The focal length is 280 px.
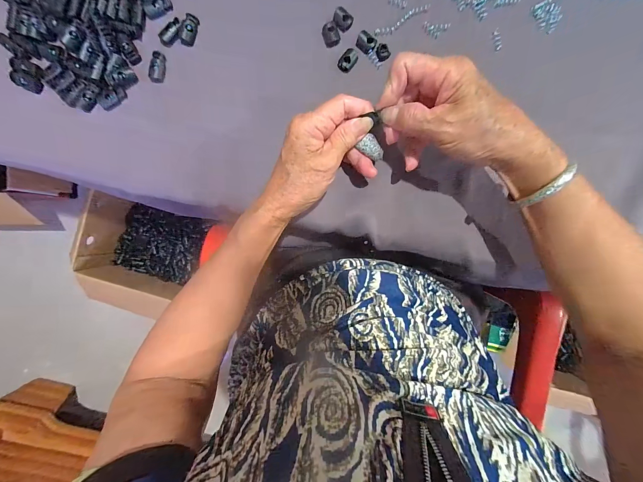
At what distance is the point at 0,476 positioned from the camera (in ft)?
1.990

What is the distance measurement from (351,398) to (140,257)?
0.776m

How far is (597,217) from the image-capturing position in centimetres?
21.9

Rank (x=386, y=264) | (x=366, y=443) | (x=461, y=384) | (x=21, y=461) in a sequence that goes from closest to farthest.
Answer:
(x=366, y=443), (x=461, y=384), (x=386, y=264), (x=21, y=461)

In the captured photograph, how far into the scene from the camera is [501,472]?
165 millimetres

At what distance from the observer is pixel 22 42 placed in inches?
11.36

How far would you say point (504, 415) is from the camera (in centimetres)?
21.1

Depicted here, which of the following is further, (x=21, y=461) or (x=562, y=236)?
(x=21, y=461)

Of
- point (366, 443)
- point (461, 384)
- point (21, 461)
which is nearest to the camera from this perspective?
point (366, 443)

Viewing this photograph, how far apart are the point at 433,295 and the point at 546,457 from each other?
16.4 centimetres

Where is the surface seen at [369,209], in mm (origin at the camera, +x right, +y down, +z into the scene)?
(53, -34, 308)

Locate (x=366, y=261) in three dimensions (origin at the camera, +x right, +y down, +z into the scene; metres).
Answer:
(0.055, 0.025, 0.343)

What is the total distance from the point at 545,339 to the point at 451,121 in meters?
0.306

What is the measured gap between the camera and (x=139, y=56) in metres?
0.299

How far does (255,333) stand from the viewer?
33.8 cm

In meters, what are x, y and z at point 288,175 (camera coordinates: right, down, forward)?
(-0.028, -0.057, 0.245)

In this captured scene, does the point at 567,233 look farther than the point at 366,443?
Yes

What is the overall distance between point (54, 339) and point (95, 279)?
880mm

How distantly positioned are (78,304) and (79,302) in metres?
0.015

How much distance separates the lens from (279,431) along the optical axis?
177mm

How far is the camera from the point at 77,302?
1.301 meters

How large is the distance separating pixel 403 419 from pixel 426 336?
0.307 ft

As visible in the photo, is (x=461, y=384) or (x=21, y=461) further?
(x=21, y=461)
